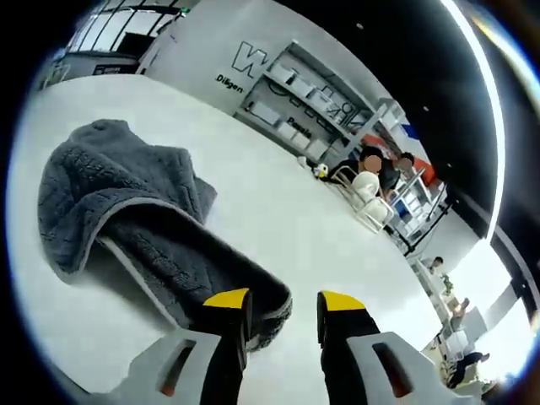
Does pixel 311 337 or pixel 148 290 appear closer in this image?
pixel 148 290

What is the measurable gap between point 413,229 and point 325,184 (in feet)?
14.656

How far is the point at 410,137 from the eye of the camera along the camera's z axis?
285.7cm

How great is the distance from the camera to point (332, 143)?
2749 mm

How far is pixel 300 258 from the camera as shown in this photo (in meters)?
0.326

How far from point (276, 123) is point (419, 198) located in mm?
3928

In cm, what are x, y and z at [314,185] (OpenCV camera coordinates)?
(16.3, -12.2, 85.0)

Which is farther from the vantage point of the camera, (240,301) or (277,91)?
(277,91)

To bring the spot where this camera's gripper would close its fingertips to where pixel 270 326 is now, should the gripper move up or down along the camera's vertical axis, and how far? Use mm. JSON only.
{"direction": "down", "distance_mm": 51}

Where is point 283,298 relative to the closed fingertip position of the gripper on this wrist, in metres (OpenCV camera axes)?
(-0.009, 0.022, 0.017)

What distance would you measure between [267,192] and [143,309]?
0.384m

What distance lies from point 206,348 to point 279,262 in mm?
236

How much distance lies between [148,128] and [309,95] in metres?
2.258

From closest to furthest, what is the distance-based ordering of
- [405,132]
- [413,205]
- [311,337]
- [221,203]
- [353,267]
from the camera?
[311,337], [221,203], [353,267], [405,132], [413,205]

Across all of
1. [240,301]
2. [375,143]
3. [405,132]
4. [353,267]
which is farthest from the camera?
[375,143]

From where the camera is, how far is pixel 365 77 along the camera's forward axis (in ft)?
6.994

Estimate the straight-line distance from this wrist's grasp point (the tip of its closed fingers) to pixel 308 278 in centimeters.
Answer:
18.1

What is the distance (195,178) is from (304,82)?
230.1 centimetres

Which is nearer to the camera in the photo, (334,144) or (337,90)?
(337,90)

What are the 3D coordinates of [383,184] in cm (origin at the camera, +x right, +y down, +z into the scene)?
(138.0, -35.1, 210.1)

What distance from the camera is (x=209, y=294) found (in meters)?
0.125

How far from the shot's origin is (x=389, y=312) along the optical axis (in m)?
0.371

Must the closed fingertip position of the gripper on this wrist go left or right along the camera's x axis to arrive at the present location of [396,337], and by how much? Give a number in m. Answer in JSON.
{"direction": "right", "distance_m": 0.038}

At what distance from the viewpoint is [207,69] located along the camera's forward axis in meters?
1.847

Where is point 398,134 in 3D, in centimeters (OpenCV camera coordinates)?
(190.5, -122.7, 223.4)

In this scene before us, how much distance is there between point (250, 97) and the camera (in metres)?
2.220

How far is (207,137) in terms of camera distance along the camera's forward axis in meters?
0.480
